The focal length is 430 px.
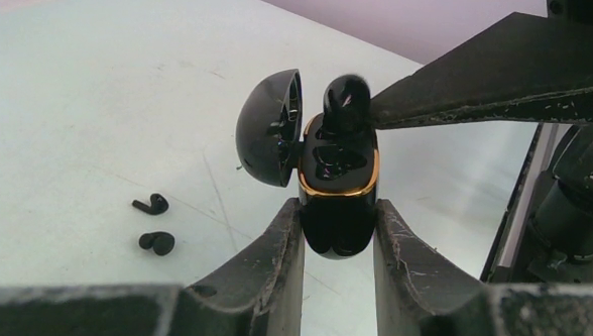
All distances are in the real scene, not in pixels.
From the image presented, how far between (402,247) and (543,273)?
1.093ft

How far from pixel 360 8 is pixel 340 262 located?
50.2cm

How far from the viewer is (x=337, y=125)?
131mm

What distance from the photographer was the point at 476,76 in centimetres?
12.6

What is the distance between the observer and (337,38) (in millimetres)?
696

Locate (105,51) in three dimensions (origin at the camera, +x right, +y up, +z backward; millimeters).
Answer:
(-245, 151, -590)

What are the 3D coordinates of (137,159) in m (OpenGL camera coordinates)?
(-0.152, 0.008, -0.442)

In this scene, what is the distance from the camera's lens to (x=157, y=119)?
0.493 metres

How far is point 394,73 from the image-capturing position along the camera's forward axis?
63.0 cm

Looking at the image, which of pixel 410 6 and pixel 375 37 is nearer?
pixel 410 6

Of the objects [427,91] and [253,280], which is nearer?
[253,280]

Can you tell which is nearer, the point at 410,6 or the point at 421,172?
the point at 421,172

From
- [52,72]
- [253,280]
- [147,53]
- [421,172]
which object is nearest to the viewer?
[253,280]

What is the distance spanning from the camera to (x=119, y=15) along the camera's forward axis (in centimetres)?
67.6

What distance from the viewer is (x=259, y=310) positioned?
0.205 feet

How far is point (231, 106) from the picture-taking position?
526mm

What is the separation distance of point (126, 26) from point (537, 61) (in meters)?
0.643

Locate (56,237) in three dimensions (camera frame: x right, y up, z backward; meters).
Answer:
(-0.187, -0.055, -0.368)

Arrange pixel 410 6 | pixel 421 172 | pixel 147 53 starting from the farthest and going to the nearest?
pixel 410 6 > pixel 147 53 > pixel 421 172

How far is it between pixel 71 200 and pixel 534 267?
409 millimetres

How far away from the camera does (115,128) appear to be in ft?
1.564

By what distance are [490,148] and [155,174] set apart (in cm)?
38.1

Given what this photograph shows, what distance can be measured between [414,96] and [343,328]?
239 millimetres
